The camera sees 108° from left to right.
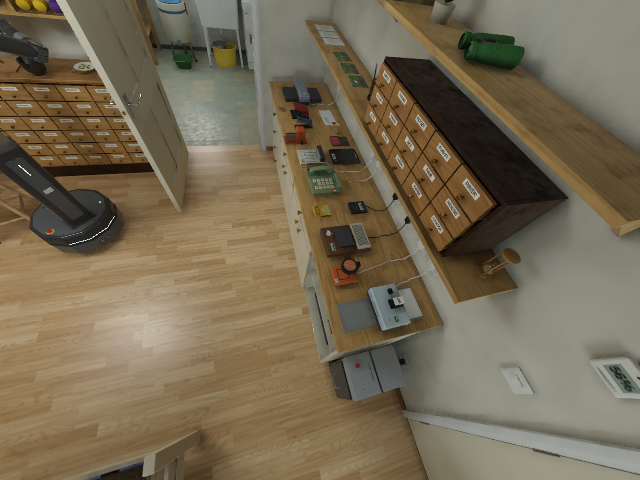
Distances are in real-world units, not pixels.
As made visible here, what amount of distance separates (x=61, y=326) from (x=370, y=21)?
2.953m

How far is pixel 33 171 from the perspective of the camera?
4.721 ft

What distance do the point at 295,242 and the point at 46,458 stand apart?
1943 millimetres

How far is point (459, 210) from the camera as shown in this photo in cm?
72.7

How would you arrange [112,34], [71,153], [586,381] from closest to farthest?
[586,381]
[112,34]
[71,153]

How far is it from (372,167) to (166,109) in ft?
6.641

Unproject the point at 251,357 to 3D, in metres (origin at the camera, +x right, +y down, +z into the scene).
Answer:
(-0.509, 0.874, 1.743)

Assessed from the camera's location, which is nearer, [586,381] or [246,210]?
[586,381]

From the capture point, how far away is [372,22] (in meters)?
1.466

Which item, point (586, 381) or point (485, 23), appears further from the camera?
point (485, 23)

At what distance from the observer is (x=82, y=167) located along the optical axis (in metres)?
2.303

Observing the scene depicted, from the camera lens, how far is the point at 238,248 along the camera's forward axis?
7.214 feet

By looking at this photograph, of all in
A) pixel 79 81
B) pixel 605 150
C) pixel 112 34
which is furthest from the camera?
pixel 79 81

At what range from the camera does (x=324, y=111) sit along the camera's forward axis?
207.7 cm

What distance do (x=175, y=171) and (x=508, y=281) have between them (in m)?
2.646

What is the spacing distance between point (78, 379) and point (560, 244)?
259.9 centimetres

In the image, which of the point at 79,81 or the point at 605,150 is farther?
the point at 79,81

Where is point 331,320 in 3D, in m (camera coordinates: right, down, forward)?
(0.055, 0.386, 1.123)

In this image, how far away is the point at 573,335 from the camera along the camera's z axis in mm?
691

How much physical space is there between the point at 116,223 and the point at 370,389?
2.370 m

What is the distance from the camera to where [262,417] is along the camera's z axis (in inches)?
61.71

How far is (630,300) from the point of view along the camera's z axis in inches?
22.59

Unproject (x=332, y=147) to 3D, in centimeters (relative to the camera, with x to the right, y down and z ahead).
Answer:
(9.7, -72.1, 182.8)
